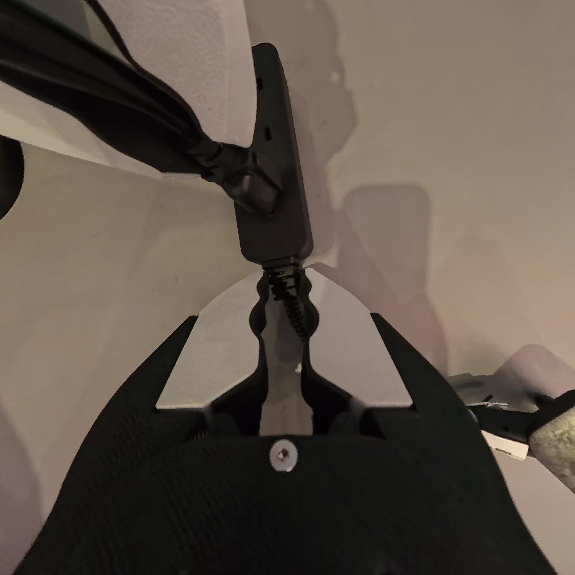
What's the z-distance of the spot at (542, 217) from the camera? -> 12.0 cm from the camera.
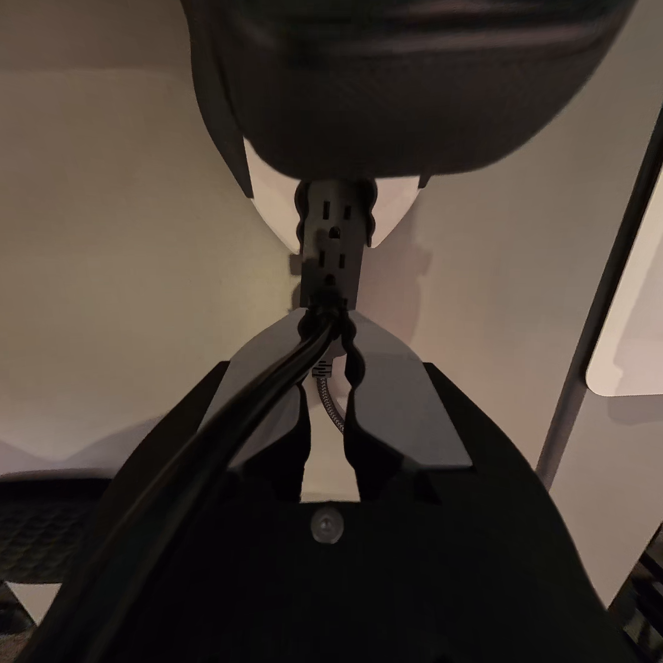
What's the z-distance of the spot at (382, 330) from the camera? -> 11.3 cm from the camera.
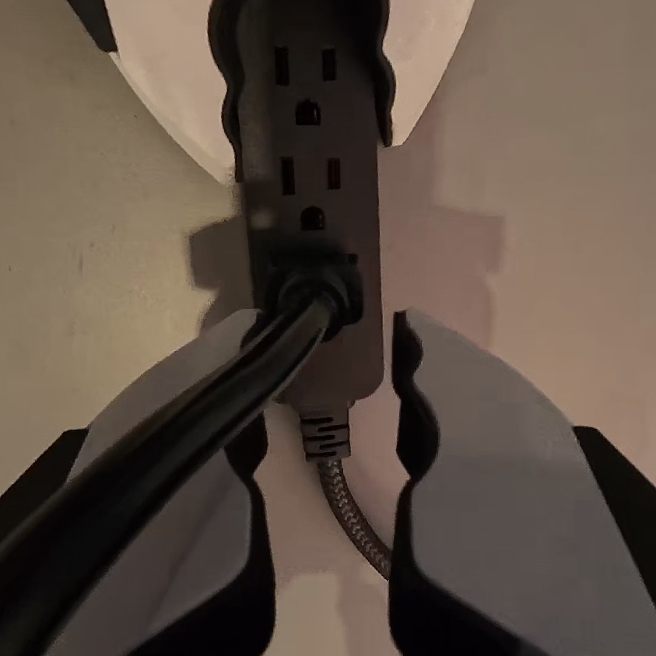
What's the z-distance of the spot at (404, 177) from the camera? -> 20.5 cm from the camera.
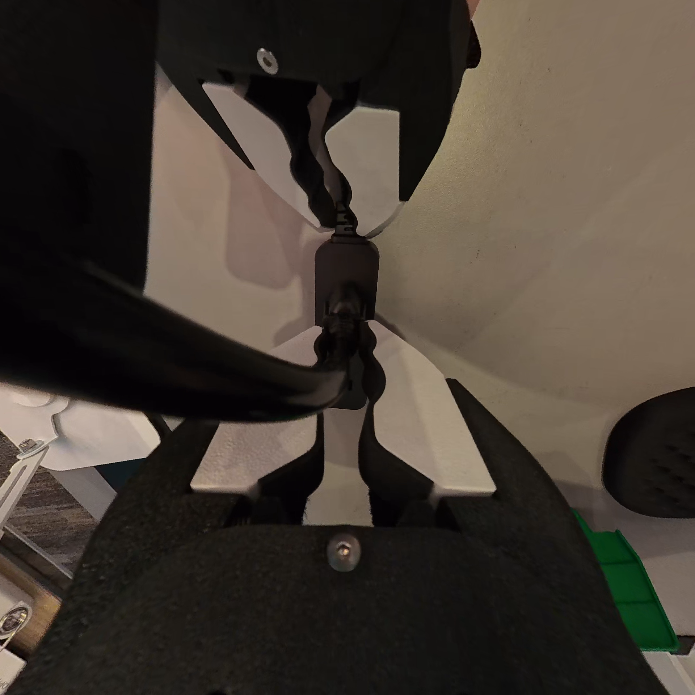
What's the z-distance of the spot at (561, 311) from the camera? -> 19.6 cm from the camera.
